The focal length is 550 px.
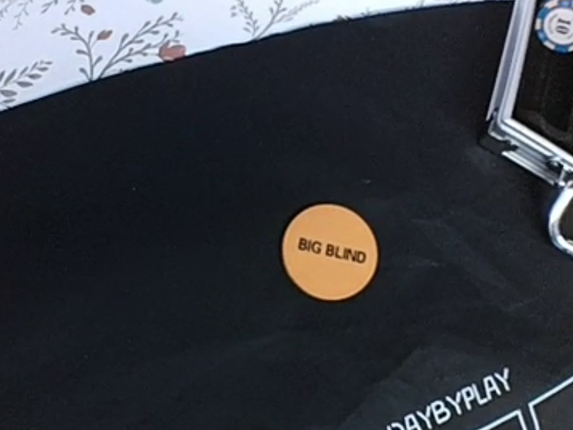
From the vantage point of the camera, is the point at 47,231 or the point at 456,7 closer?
the point at 47,231

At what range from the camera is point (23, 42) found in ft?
0.932

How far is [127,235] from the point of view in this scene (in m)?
0.258

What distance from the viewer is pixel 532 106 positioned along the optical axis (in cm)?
31.3

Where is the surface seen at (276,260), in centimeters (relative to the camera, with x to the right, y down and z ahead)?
(-0.5, 2.2, 26.6)

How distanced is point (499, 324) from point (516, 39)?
17.4cm

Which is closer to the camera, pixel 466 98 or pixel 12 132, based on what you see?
pixel 12 132

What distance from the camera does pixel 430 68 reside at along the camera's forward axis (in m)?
0.317

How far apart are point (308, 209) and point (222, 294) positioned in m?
0.061

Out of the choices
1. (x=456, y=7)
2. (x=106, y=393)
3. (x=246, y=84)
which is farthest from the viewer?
(x=456, y=7)

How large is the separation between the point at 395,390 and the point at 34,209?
0.657ft

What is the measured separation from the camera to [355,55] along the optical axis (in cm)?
31.1

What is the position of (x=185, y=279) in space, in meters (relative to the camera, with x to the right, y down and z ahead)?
(-0.048, 0.031, 0.256)

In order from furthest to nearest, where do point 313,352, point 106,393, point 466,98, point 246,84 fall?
point 466,98 → point 246,84 → point 313,352 → point 106,393

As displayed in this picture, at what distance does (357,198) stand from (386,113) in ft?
0.182

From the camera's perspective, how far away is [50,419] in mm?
225

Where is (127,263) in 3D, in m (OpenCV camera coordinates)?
(-0.076, 0.023, 0.254)

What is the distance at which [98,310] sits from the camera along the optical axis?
0.245 meters

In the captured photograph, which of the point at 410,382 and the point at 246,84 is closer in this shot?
the point at 410,382

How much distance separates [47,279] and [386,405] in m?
0.175

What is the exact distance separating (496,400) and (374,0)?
0.250 m

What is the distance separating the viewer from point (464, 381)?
0.260 metres

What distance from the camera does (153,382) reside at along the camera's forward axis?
239mm
